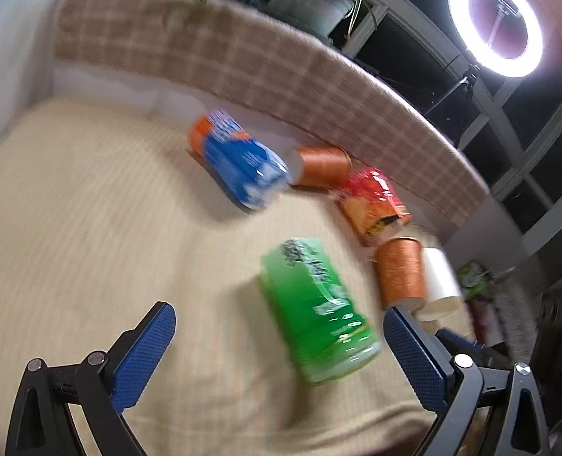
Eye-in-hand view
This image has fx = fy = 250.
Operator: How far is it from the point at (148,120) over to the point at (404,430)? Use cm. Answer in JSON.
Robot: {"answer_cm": 52.3}
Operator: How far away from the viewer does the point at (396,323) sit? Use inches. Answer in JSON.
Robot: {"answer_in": 3.7}
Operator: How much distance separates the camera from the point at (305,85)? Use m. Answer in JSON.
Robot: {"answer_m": 0.315}
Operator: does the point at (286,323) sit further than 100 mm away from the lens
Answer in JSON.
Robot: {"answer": true}
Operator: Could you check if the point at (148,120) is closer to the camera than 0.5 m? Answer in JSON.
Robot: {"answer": true}
